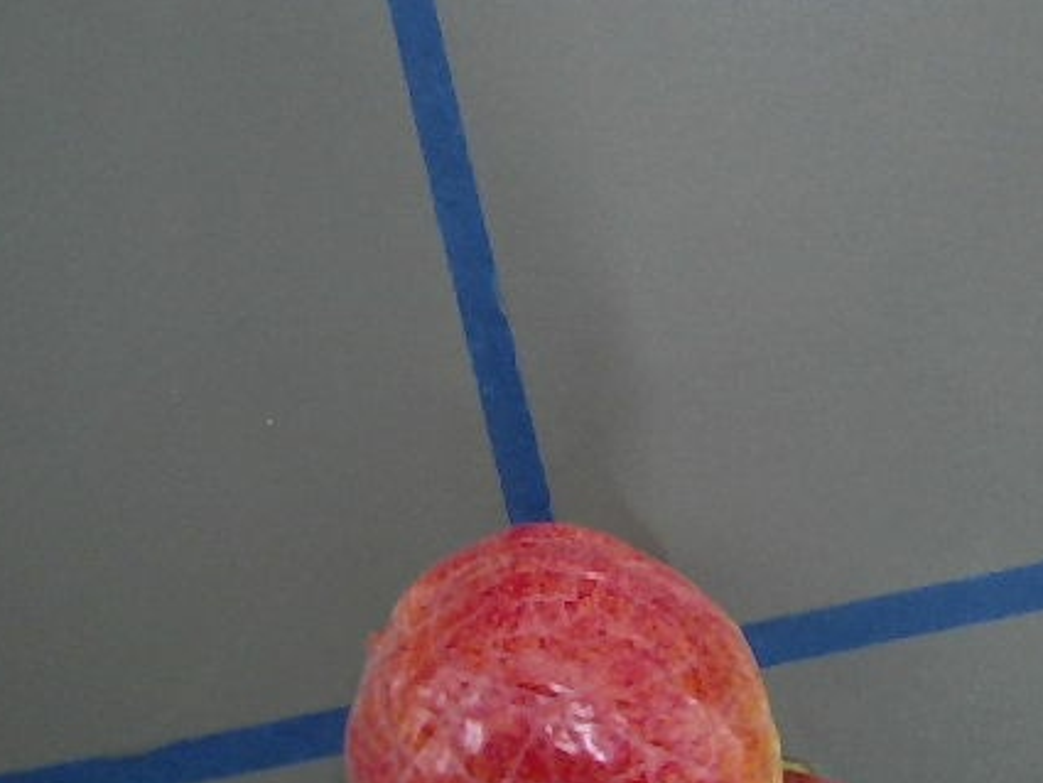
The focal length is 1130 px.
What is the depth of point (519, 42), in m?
0.250
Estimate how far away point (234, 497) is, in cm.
24.8
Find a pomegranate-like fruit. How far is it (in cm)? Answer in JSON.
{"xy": [563, 720], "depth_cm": 17.7}
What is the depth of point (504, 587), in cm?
19.4
